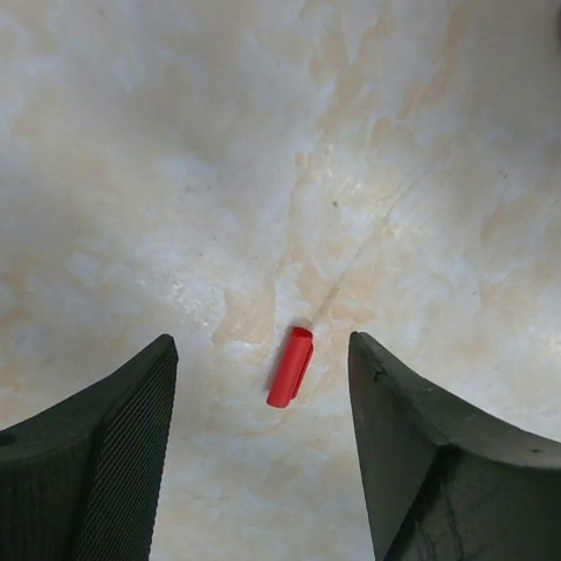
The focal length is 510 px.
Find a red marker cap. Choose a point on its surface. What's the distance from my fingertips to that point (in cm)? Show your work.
Where the fingertips would meet: pixel (262, 346), depth: about 14.9 cm
Red marker cap: pixel (297, 353), depth: about 24.6 cm
Ahead = object depth - fingertip depth = 24.6 - 14.9 = 9.7 cm
Right of the fingertips: about 1.7 cm
Down from the fingertips: about 1.6 cm
Straight-line distance = sqrt(ahead^2 + right^2 + down^2) = sqrt(9.7^2 + 1.7^2 + 1.6^2) = 10.0 cm
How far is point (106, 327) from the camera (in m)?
0.25
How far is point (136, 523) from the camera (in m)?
0.10
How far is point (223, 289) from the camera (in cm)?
24.1
